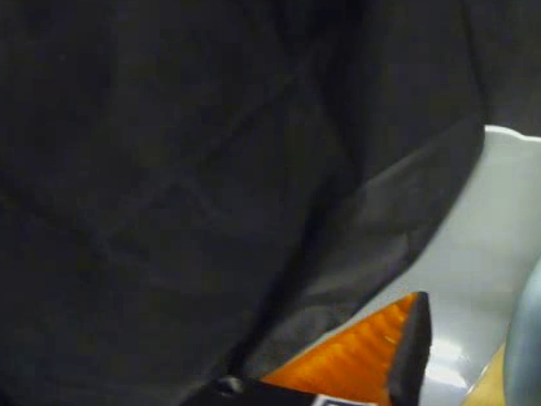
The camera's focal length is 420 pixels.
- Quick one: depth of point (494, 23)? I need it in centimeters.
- Looks like 59 cm.
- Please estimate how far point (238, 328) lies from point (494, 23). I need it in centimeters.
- The distance is about 77 cm.
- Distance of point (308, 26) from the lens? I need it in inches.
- The depth is 19 in.
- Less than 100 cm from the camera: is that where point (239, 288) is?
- yes
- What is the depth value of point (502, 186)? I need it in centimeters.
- Roughly 80 cm from the viewpoint.
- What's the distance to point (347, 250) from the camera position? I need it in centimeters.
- 79 cm from the camera.
